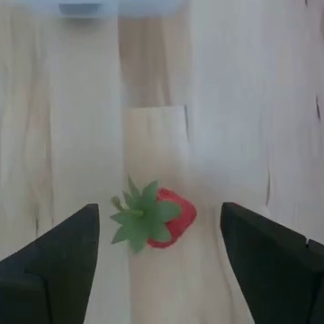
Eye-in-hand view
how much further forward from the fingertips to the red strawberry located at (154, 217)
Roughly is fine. The red strawberry located at (154, 217): 5 centimetres.
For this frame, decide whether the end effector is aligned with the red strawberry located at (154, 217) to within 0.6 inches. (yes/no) no
